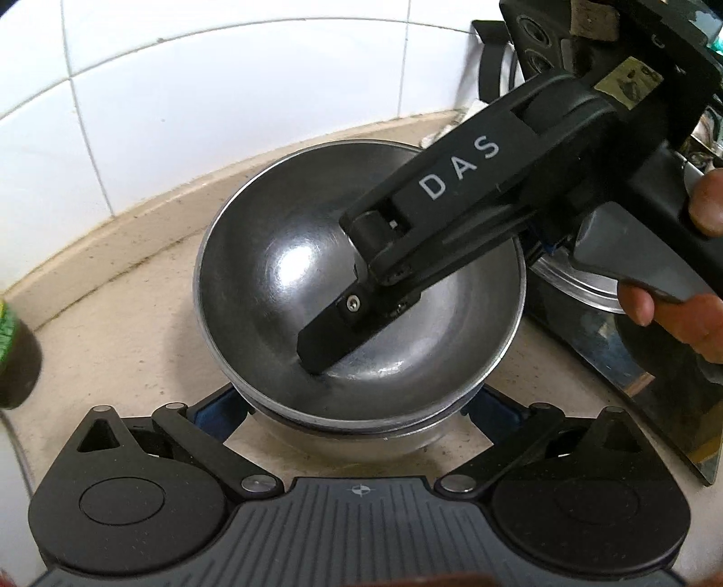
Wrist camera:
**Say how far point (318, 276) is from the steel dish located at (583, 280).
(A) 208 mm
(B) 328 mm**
(A)

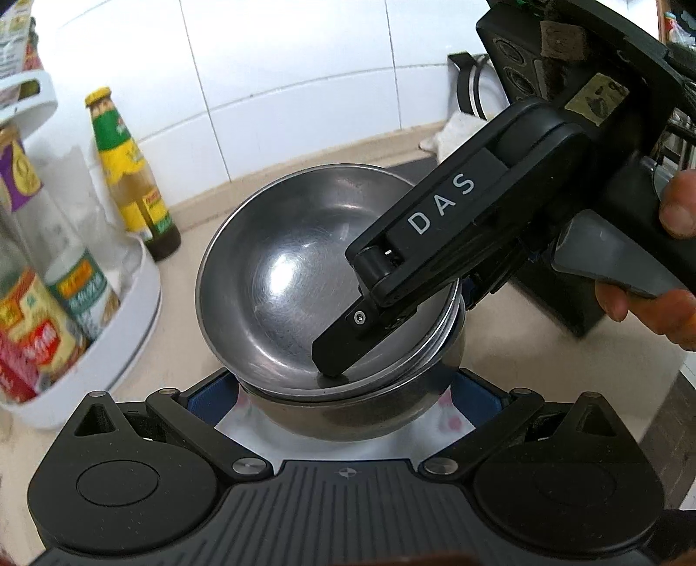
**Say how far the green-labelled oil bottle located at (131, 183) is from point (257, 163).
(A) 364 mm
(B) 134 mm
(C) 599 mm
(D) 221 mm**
(D)

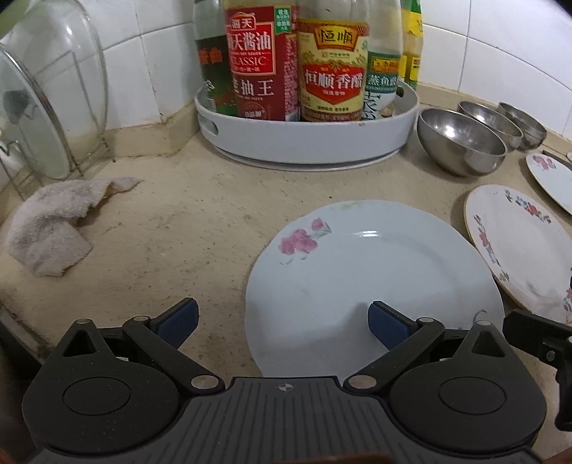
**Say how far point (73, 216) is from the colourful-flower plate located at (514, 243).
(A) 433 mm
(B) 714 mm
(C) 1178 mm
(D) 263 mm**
(A)

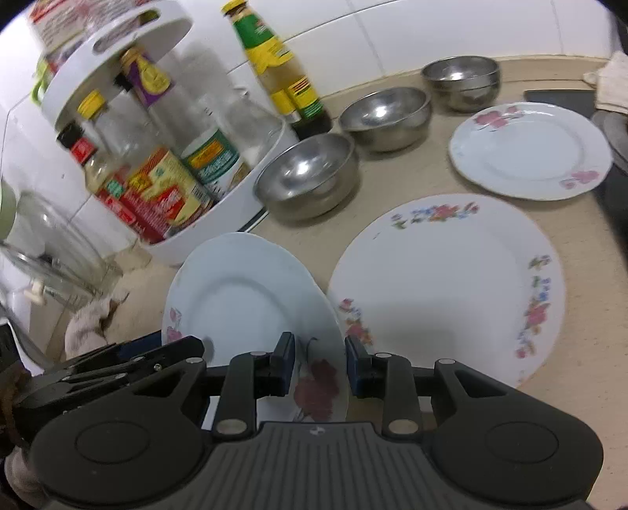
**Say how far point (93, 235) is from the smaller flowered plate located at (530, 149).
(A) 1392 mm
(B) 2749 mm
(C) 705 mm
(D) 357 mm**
(C)

